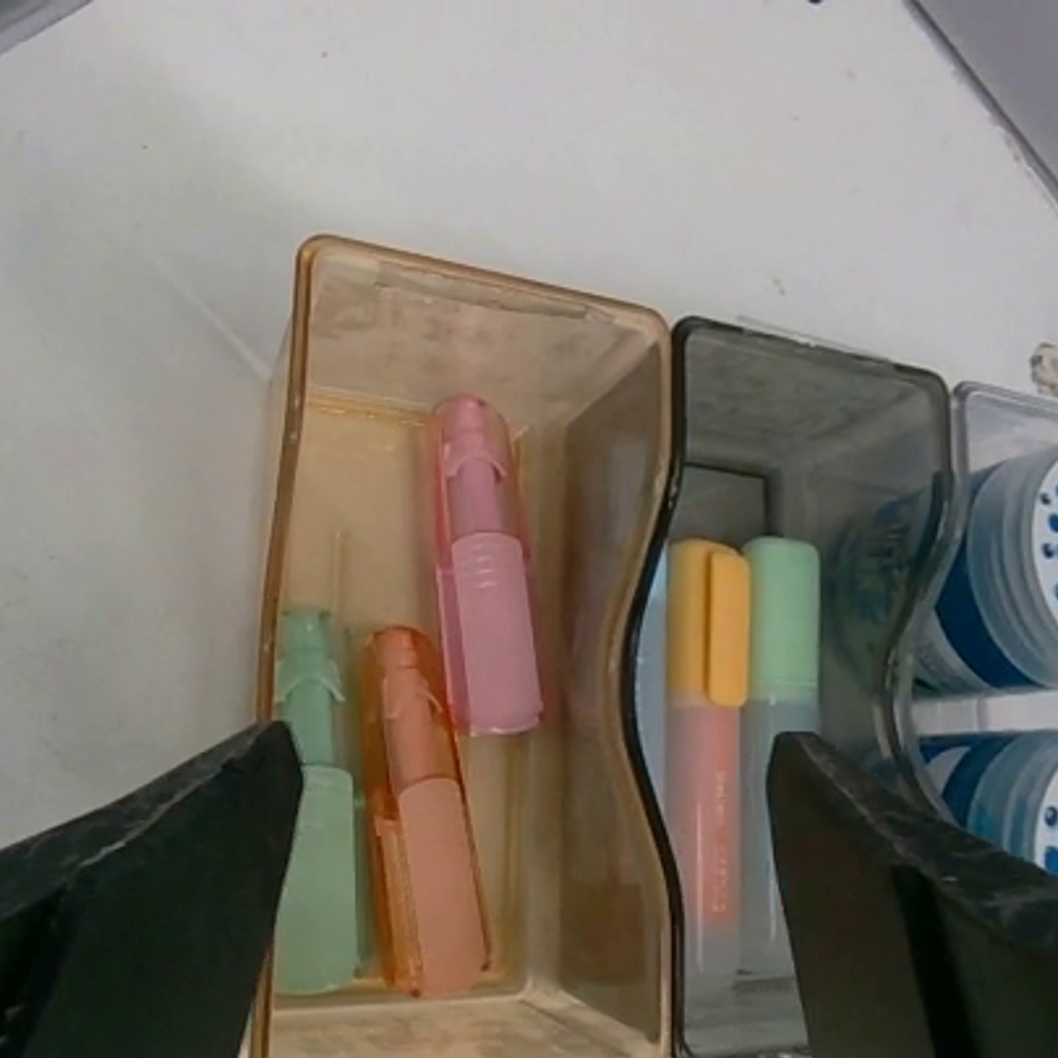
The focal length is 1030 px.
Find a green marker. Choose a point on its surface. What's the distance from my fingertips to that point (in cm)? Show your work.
Where the fingertips would meet: at (528, 752), depth ≈ 14.9 cm
Green marker: at (314, 946), depth ≈ 22.3 cm
Ahead = object depth - fingertip depth = 22.3 - 14.9 = 7.4 cm
Right of the fingertips ≈ -4.9 cm
Down from the fingertips ≈ 5.1 cm
Total distance = √(ahead² + right² + down²) = √(7.4² + (-4.9)² + 5.1²) = 10.2 cm
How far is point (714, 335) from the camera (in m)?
0.228
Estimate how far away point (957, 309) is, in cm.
35.4
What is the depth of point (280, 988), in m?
0.219
